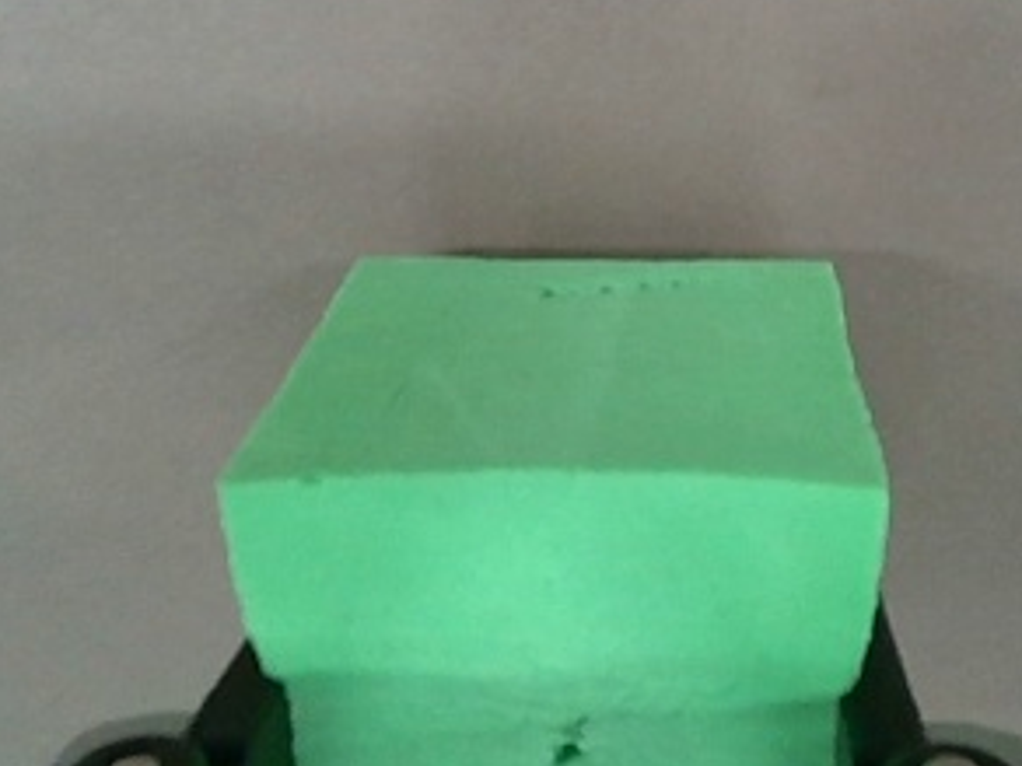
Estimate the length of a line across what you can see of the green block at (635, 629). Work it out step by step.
Physical span: about 5.8 cm
Edge pixels: (248, 626), (864, 632)
Apparent span = sqrt((864 - 248)^2 + (632 - 626)^2) = 616 px
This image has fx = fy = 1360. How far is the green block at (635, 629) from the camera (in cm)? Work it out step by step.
Distance from the camera = focal length * physical span / apparent span = 1360 * 5.8 / 616 = 12.8 cm
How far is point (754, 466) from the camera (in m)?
0.12
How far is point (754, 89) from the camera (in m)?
0.18
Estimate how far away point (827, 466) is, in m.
0.12
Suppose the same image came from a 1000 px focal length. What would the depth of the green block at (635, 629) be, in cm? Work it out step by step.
Distance from the camera = focal length * physical span / apparent span = 1000 * 5.8 / 616 = 9.4 cm
